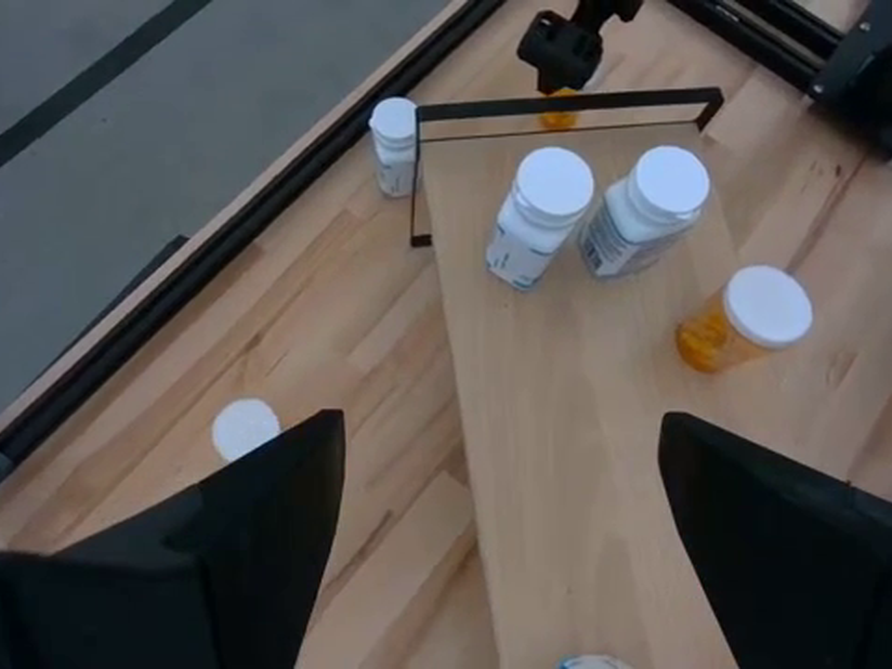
To shift the view from the white cap @ [766, 303] toward the white bottle @ [549, 201], should the camera pan left or right?
(A) left (B) right
(A)
Scanning the image column by column from right to left, which do you reach first, the white cap @ [766, 303] or the white bottle @ [549, 201]?
(A) the white bottle (B) the white cap
(B)
If pixel rows were numbered from the bottom of the photo upward, which of the white cap @ [766, 303] or the white bottle @ [549, 201] would sit on a higher-numbered row?
(A) the white cap (B) the white bottle
(B)
